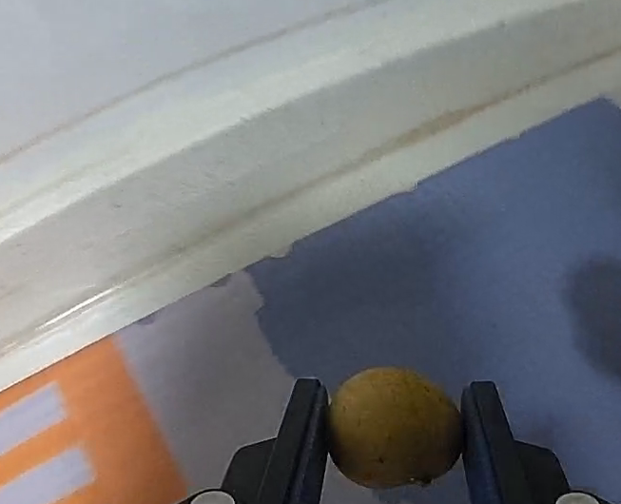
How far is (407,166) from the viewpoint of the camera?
0.759 feet

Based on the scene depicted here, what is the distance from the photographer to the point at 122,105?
0.619 ft

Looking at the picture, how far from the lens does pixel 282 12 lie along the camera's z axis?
0.198 m

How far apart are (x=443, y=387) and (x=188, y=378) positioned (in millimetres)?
78

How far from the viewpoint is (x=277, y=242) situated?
212 millimetres

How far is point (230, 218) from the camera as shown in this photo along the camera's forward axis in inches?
8.74

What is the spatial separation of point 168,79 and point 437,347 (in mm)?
127

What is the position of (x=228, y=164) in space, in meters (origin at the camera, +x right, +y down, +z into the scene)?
(-0.030, -0.031, 0.209)

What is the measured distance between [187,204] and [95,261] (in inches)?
1.56

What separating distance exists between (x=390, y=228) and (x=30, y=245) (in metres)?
0.128

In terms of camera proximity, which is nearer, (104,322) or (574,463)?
(574,463)

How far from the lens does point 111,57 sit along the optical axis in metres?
0.177

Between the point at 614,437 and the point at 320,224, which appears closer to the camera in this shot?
the point at 614,437

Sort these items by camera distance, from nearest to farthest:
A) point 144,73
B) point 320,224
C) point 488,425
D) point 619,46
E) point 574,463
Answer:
point 488,425
point 574,463
point 144,73
point 320,224
point 619,46

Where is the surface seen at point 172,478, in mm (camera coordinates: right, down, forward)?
(-42, 65, 158)

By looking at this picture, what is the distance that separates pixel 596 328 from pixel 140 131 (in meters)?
0.166

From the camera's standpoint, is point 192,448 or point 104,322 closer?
point 192,448

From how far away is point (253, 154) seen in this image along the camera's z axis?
8.31 inches

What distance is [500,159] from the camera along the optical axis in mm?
227

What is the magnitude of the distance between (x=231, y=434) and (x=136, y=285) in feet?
0.233

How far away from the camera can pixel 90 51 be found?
0.561 ft

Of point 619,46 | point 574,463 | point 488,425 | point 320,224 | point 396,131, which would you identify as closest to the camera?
point 488,425

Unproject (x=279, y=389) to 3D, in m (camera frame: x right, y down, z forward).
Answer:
(-0.010, 0.041, 0.173)
